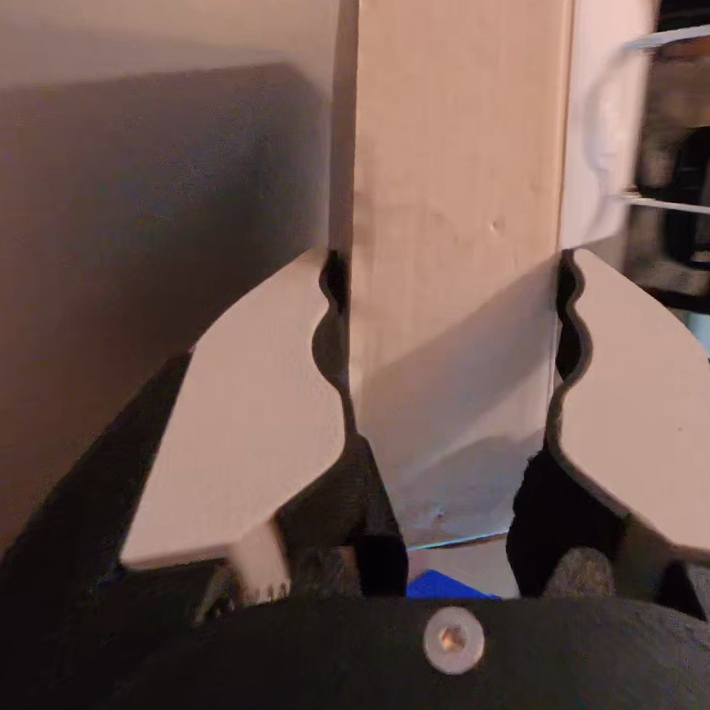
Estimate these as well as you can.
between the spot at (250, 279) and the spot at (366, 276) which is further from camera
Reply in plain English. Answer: The spot at (250, 279).
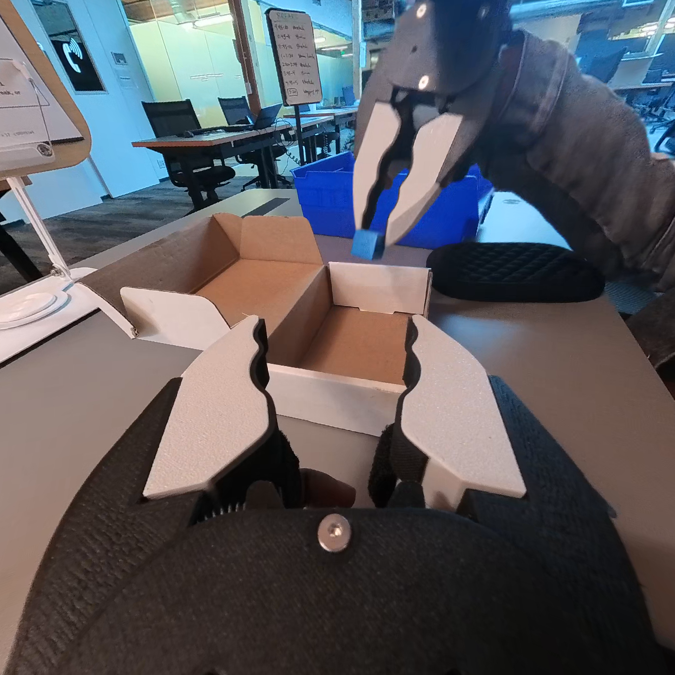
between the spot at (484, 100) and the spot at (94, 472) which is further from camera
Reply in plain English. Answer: The spot at (484, 100).
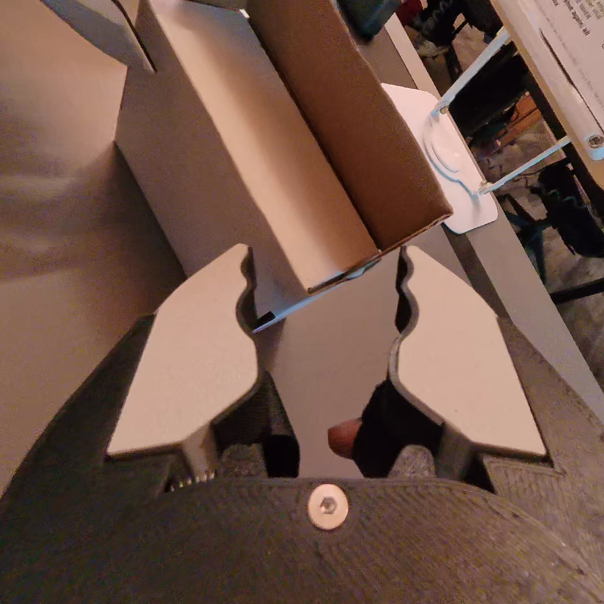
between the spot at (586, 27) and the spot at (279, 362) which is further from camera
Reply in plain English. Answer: The spot at (586, 27).
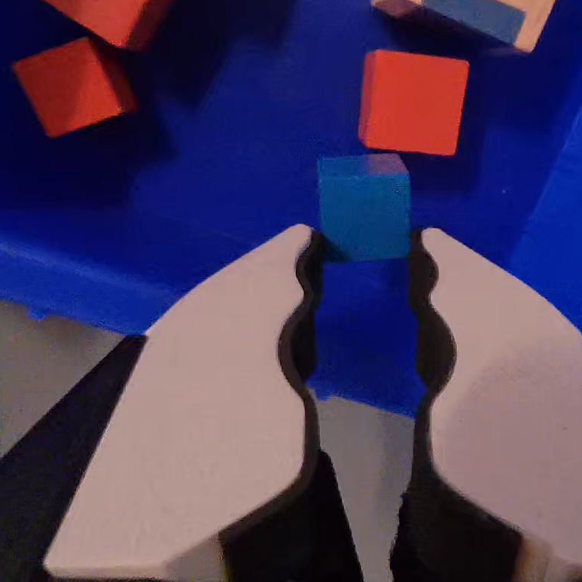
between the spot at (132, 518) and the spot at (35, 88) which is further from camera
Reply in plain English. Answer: The spot at (35, 88).
